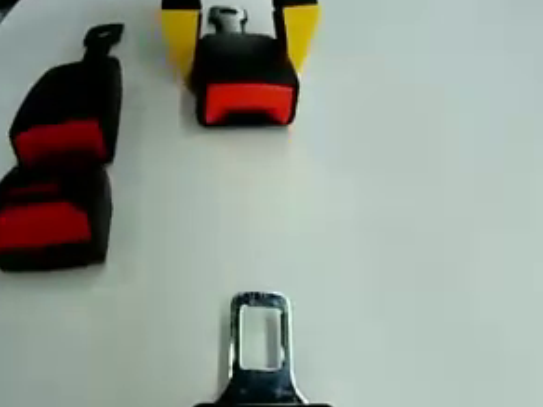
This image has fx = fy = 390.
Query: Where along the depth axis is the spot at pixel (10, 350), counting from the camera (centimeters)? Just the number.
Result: 12.8
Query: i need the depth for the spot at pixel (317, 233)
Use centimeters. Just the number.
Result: 18.0
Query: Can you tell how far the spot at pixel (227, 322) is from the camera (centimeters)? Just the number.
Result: 14.9
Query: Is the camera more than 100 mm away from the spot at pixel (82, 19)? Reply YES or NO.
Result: YES
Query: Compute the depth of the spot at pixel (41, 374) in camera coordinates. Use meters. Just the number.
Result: 0.124
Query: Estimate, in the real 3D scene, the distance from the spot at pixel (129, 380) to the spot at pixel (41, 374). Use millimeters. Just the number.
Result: 37
